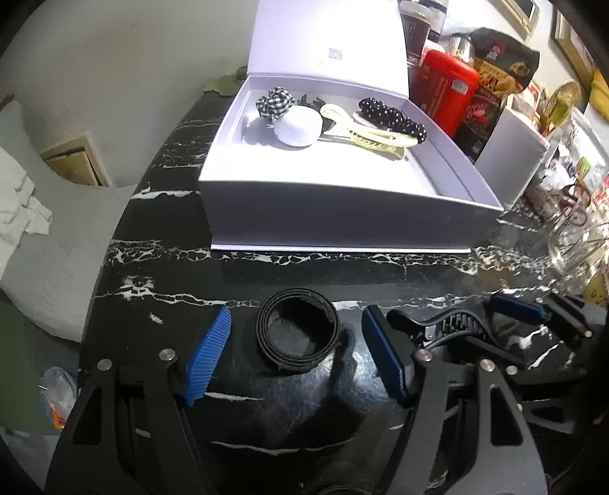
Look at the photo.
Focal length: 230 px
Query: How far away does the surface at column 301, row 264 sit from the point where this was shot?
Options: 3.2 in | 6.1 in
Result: 6.1 in
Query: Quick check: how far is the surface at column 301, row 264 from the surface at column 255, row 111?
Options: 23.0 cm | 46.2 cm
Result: 23.0 cm
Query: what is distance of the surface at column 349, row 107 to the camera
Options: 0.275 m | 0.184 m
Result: 0.275 m
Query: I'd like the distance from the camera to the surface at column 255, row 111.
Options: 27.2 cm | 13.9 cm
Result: 27.2 cm
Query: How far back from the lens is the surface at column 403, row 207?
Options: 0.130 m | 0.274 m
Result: 0.130 m
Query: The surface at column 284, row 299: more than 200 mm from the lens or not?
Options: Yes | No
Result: No
